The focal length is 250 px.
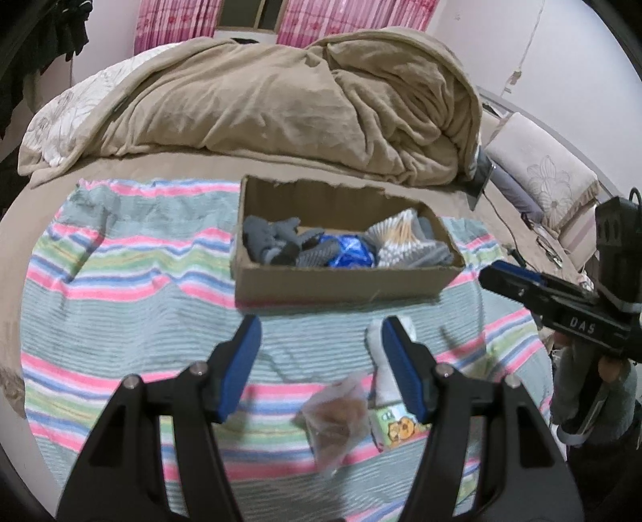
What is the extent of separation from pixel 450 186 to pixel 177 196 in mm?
797

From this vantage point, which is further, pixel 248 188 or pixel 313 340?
pixel 248 188

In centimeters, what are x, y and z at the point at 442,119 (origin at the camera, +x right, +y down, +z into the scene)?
(31.8, -36.4, 50.4)

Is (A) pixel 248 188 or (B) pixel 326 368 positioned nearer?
(B) pixel 326 368

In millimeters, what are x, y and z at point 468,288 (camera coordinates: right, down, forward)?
(226, 43, 324)

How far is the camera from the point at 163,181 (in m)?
0.288

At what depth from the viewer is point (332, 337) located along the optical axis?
0.755ft

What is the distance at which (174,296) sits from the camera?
18.4 centimetres

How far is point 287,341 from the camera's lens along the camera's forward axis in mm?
216

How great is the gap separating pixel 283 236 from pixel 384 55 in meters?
0.492

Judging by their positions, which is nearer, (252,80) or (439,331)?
(439,331)

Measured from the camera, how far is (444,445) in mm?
44

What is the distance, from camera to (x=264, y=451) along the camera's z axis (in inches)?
6.00

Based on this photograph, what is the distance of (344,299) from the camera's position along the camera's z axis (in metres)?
0.255

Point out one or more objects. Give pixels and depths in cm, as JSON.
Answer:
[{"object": "blue packet", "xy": [349, 252], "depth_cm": 28.8}, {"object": "cartoon packet", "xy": [395, 432], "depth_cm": 18.8}, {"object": "heaped beige blanket", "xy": [280, 100], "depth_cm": 40.3}, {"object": "white sock roll", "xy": [379, 361], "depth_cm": 22.4}, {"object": "striped towel", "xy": [133, 281], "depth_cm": 20.8}, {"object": "cardboard box", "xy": [341, 281], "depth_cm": 21.9}]

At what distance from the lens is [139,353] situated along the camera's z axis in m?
0.158

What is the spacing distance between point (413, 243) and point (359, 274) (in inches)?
3.33

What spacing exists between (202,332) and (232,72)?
1.825ft
